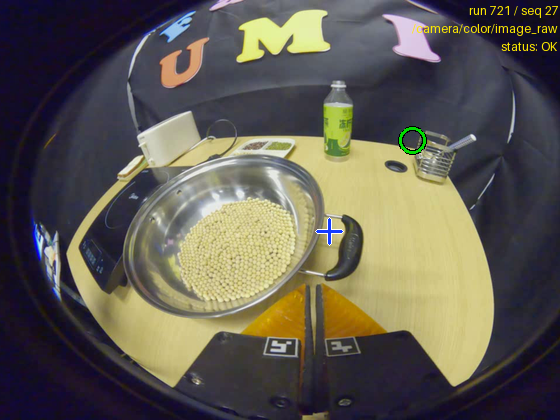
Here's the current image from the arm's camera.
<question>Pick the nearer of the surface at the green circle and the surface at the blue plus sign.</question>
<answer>the surface at the blue plus sign</answer>
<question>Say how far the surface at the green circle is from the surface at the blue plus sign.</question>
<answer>59.0 cm</answer>
